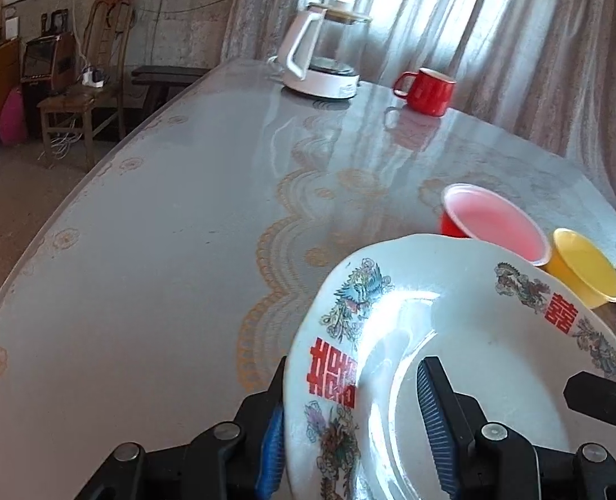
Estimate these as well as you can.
Input: Does the gap between the lens and the surface at <352, 279> exceed 5.7 centimeters?
Output: Yes
Input: distance the surface at <247, 250> and the surface at <83, 314>
Tell me briefly.
Output: ~13.3 centimeters
Input: Is it more than 46 centimeters from the camera to the surface at <215, 287>?
Output: No
Input: How far into the scene is the surface at <471, 337>, counting from the camera? Tell me briefly.
Output: Estimated at 15.5 centimeters.
